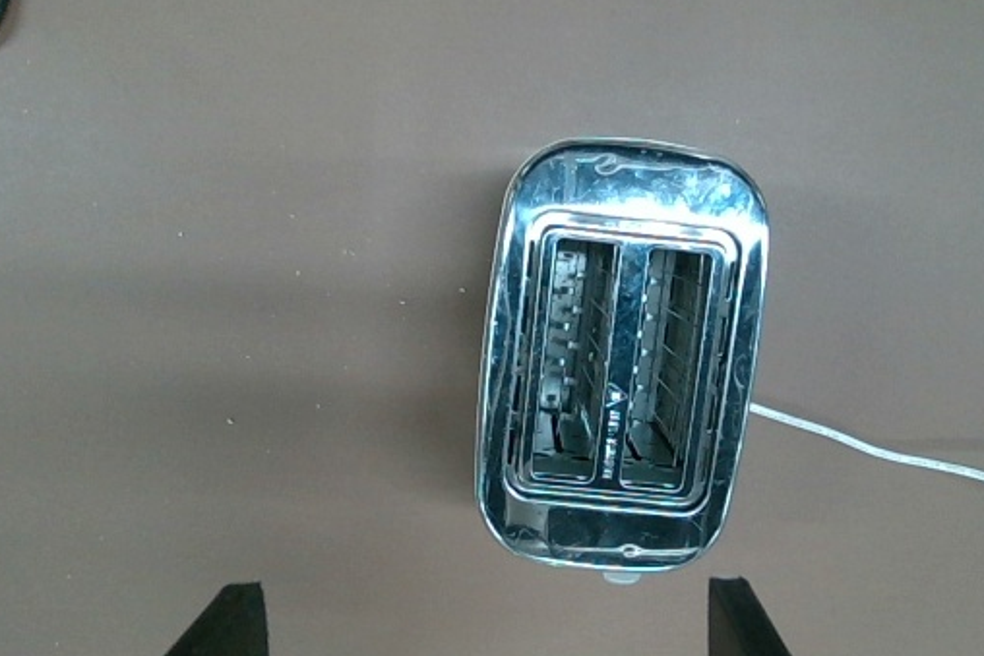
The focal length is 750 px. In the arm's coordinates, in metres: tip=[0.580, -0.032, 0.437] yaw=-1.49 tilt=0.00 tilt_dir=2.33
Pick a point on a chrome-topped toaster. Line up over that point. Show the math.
Chrome-topped toaster: at (618, 368)
Spot straight below the gripper: (515, 371)
Error right in the image ≈ 0.058 m
Error up in the image ≈ 0.000 m
Image right, in the arm's axes = (cos(yaw), sin(yaw)) = (cos(-1.49), sin(-1.49)) = (0.081, -0.997)
Image up, in the arm's axes = (-sin(yaw), cos(yaw)) = (0.997, 0.081)
Move = error right × image right + error up × image up = 0.058 × (0.081, -0.997) + 0.000 × (0.997, 0.081) = (0.005, -0.058) m
Target = tip + move = (0.580, -0.032) + (0.005, -0.058) = (0.585, -0.090) m
Length of the move = √(0.005² + (-0.058)²) = 0.058 m
Lined up already (within 0.02 m)? 0.058 ≥ 0.02, so no
